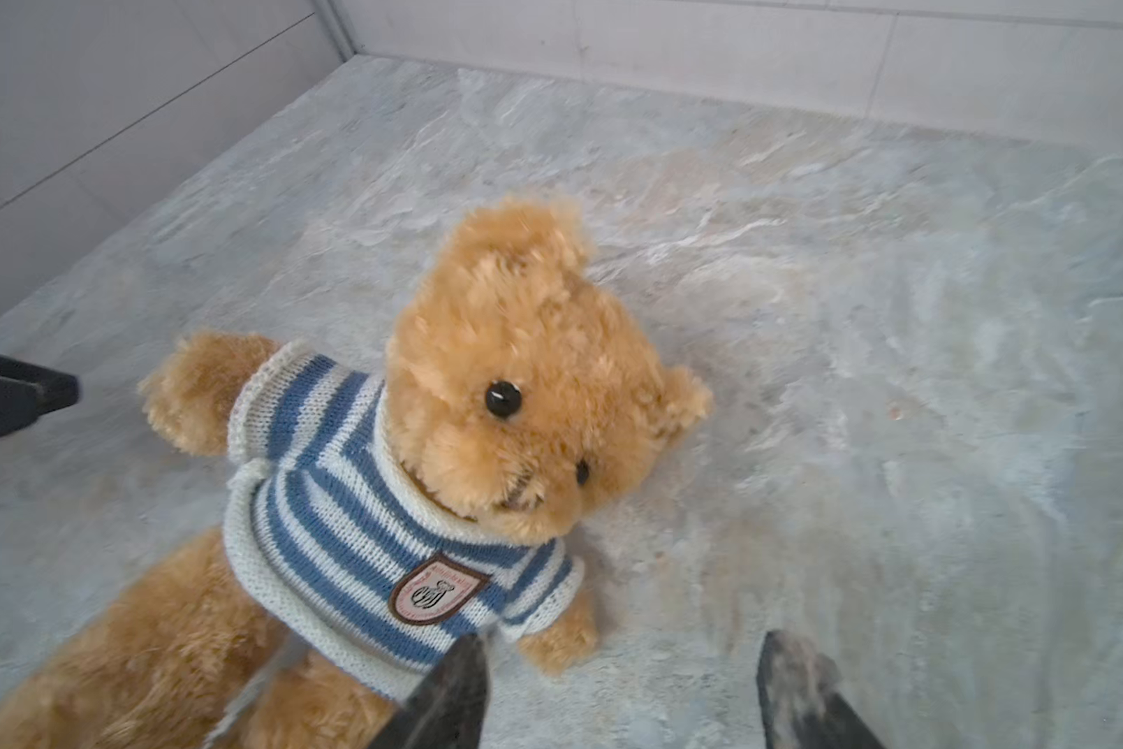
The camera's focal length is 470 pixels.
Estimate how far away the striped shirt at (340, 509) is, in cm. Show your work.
Physical span ≈ 12.9 cm
Edges: (232, 412), (476, 631)
Span in the image = √((476 - 232)² + (631 - 412)²) = 328 px
Depth = focal length × physical span / span in the image = 470 × 12.9 / 328 = 18.5 cm
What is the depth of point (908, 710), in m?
0.216
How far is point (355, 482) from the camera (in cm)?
18.5
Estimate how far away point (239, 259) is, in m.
0.460
